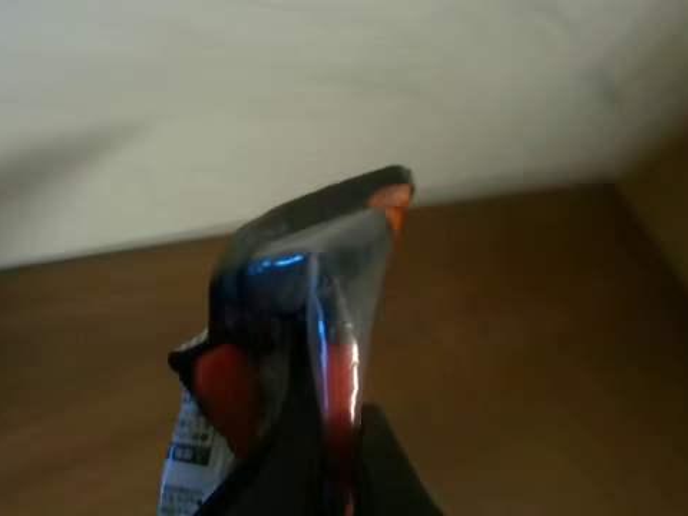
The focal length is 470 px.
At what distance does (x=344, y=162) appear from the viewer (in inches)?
12.18

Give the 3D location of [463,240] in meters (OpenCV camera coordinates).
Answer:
(0.107, -0.016, 0.419)

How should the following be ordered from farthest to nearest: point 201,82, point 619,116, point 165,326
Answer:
point 619,116 → point 165,326 → point 201,82

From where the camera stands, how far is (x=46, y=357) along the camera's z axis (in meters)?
0.240

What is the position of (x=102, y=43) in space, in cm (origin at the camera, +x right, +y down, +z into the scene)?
(-9.0, -8.0, 17.0)

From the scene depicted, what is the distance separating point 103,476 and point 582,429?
339 millimetres

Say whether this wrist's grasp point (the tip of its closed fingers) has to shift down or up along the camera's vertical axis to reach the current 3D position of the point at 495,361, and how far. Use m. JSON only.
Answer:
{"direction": "down", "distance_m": 0.047}

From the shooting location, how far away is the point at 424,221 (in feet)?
1.344

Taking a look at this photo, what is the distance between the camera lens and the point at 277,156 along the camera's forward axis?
0.274m

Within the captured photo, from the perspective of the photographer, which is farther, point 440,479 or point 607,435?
point 607,435

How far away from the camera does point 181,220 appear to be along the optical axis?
0.289 m

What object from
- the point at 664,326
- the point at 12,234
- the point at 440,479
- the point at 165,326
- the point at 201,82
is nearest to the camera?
the point at 201,82

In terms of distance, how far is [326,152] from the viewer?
11.44 inches

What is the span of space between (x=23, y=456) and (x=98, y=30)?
195 mm

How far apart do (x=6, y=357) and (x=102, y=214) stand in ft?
0.286

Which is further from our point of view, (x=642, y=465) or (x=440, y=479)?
(x=642, y=465)

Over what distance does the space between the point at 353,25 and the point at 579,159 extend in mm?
365

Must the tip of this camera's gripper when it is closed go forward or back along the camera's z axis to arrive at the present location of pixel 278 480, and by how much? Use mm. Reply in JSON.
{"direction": "back", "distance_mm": 32}

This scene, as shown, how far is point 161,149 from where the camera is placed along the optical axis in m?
0.228

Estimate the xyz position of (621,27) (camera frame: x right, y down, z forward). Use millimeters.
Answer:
(183, -152, 306)

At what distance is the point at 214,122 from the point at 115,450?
17.3 cm

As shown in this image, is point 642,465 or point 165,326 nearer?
point 165,326

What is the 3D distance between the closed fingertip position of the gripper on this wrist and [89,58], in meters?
0.164

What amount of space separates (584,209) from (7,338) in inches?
21.29

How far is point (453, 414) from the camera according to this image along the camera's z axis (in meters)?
0.326

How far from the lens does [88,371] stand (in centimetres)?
24.6

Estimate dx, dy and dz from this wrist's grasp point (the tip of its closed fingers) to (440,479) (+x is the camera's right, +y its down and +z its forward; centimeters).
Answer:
(6.4, 10.7, 20.3)
